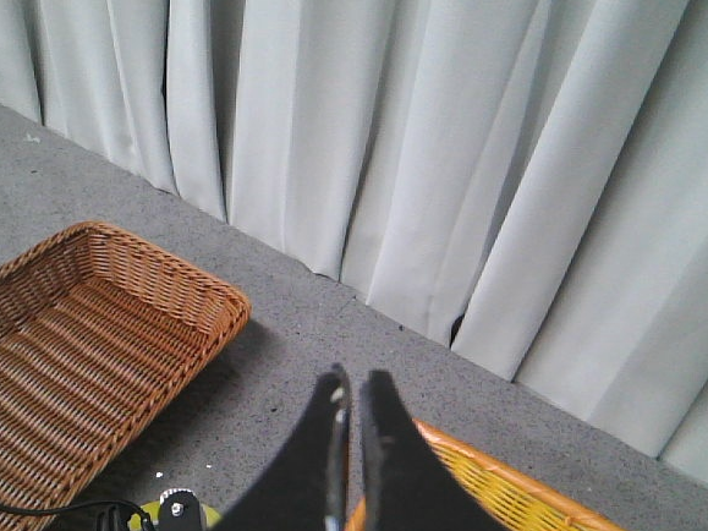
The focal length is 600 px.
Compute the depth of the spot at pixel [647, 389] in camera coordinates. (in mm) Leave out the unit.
585

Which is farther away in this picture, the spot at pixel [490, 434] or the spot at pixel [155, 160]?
spot at pixel [155, 160]

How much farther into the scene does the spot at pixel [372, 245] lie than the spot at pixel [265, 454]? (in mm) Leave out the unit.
137

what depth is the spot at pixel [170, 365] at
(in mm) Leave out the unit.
608

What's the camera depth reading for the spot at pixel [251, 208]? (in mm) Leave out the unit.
760

